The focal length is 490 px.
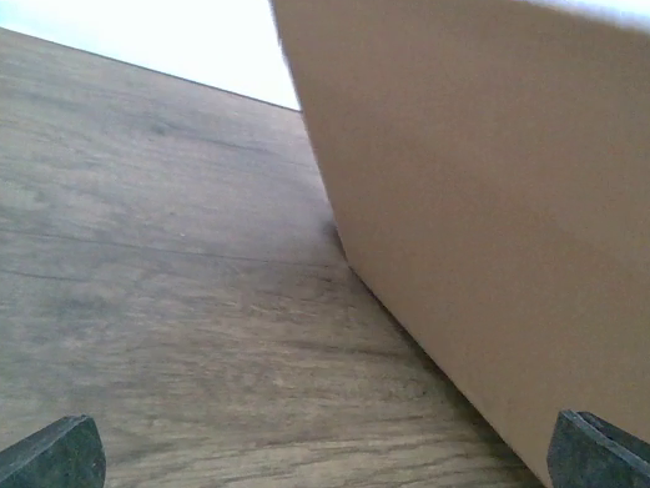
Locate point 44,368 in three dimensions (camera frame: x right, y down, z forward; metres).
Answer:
(-0.142, 0.063, 0.242)

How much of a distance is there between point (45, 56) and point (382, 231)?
1.097 feet

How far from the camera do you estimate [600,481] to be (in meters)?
0.076

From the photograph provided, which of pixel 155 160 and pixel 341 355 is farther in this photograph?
pixel 155 160

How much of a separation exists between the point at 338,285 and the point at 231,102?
0.765 feet

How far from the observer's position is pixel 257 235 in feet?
1.238

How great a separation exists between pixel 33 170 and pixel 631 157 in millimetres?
343

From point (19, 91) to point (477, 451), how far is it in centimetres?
42.6

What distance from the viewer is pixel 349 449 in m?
0.283

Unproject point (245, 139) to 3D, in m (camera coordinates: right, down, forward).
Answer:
(-0.075, -0.097, 0.461)

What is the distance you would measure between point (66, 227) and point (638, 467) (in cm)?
31.9

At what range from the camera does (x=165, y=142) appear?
1.332ft

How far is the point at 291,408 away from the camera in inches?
11.25

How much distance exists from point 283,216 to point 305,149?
113mm

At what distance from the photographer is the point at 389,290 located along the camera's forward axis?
0.338m

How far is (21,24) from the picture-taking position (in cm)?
45.2

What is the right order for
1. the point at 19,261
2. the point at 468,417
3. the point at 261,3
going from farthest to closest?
1. the point at 261,3
2. the point at 468,417
3. the point at 19,261

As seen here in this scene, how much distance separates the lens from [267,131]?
486 millimetres

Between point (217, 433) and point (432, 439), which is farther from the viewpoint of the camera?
point (432, 439)

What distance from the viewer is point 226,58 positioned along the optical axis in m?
0.517

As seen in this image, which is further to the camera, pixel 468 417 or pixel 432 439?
pixel 468 417

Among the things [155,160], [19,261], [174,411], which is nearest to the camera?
[174,411]

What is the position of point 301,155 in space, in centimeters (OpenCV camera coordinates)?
(-2.3, -8.6, 48.4)
